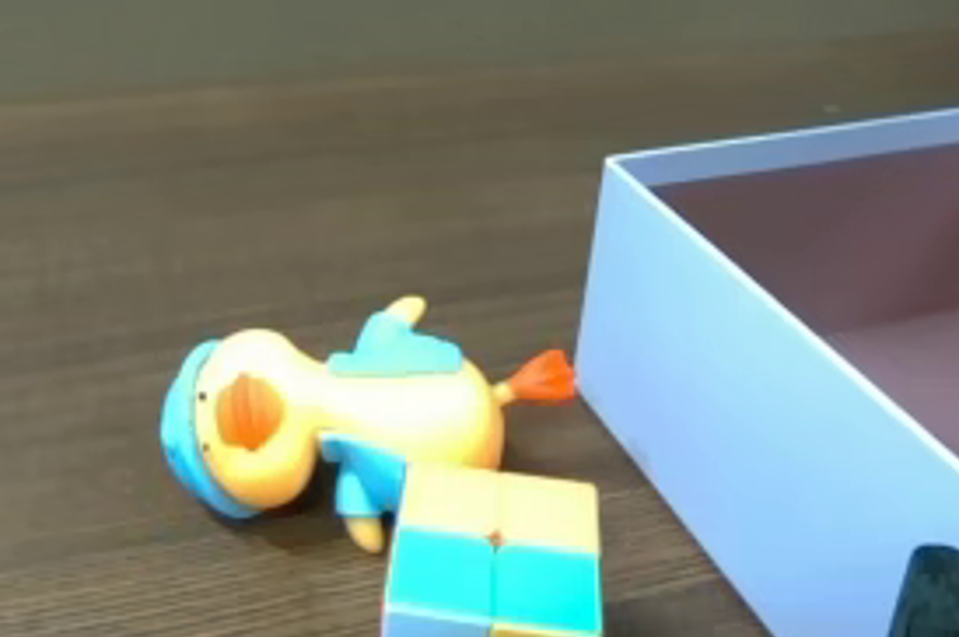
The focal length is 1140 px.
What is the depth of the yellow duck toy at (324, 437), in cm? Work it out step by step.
Physical size ≈ 12.3 cm
Edge pixels: (171, 468), (573, 388)
Apparent size = √((573 - 171)² + (468 - 388)²) = 410 px
Depth = focal length · physical size / apparent size = 1140 · 12.3 / 410 = 34.2 cm
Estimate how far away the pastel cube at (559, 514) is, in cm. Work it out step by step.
Physical size ≈ 2.3 cm
Edge pixels: (502, 508), (596, 518)
Apparent size = √((596 - 502)² + (518 - 508)²) = 95 px
Depth = focal length · physical size / apparent size = 1140 · 2.3 / 95 = 27.6 cm
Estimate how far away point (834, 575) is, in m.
0.279
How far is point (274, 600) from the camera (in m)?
0.319
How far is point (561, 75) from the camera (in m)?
0.661
